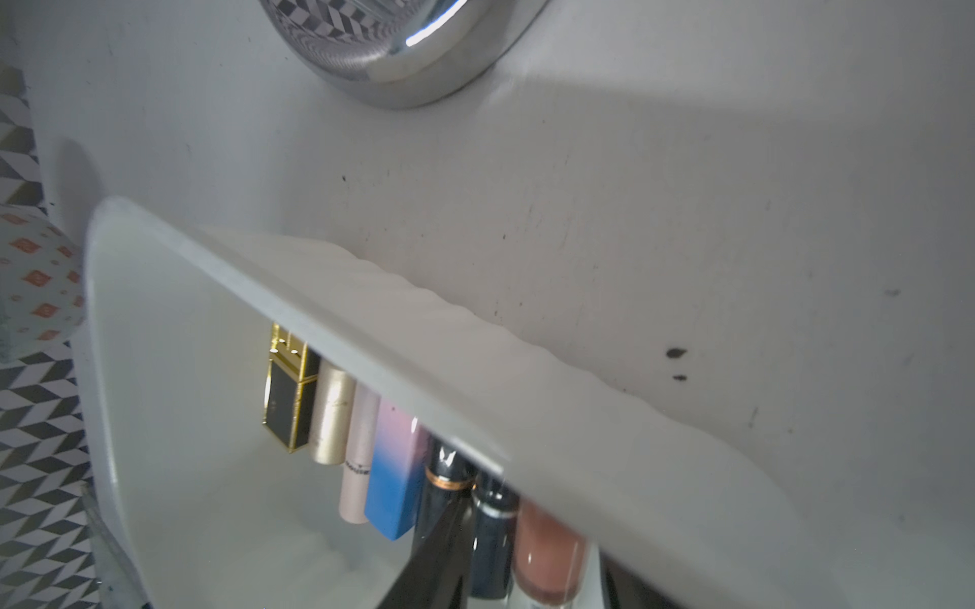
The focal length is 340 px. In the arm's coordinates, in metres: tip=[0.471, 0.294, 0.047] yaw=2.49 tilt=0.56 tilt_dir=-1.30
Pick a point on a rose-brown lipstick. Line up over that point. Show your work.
Rose-brown lipstick: at (546, 553)
Spot straight below the gripper: (554, 459)
Error right in the image ≈ 0.006 m (measured parallel to the ground, though from here the point appears left of the landing spot)
Error up in the image ≈ -0.014 m
Image right, in the arm's axes = (cos(yaw), sin(yaw)) = (cos(2.49), sin(2.49)) = (-0.795, 0.606)
Image up, in the arm's axes = (-sin(yaw), cos(yaw)) = (-0.606, -0.795)
Move = error right × image right + error up × image up = 0.006 × (-0.795, 0.606) + (-0.014) × (-0.606, -0.795) = (0.004, 0.015) m
Target = tip + move = (0.471, 0.294) + (0.004, 0.015) = (0.475, 0.309) m
Length of the move = √(0.004² + 0.015²) = 0.016 m
Lined up before the move (within 0.02 m)? 0.016 < 0.02, so yes
